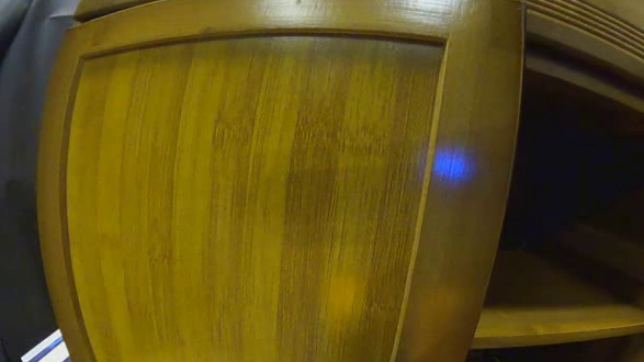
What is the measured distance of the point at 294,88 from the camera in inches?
5.50

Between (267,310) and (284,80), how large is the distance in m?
0.115

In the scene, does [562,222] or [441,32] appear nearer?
[441,32]

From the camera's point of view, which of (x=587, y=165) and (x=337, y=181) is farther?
(x=587, y=165)

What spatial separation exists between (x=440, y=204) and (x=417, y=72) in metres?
0.060

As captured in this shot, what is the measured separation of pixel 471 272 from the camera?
12.7 cm

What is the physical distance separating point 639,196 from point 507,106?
311mm

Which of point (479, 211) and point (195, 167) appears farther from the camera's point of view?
point (195, 167)

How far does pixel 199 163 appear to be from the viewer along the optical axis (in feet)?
0.492

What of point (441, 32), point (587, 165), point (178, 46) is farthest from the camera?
point (587, 165)

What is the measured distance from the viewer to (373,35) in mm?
131

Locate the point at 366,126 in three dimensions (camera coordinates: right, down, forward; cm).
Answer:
(1.7, -2.4, 13.6)

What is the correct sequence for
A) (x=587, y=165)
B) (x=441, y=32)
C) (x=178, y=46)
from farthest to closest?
(x=587, y=165) → (x=178, y=46) → (x=441, y=32)

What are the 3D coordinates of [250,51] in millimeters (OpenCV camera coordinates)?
(-32, -64, 141)

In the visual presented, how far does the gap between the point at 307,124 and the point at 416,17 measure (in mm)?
68

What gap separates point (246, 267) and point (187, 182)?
0.051 meters

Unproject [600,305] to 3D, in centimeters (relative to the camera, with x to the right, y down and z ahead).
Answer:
(26.6, 12.7, 23.8)

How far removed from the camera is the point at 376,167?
0.136 m

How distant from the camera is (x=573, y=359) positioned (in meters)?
0.309

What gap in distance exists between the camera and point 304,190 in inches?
5.61

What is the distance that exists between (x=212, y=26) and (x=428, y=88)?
0.332 ft

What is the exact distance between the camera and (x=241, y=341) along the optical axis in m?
0.154

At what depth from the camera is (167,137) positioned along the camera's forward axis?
0.499 ft
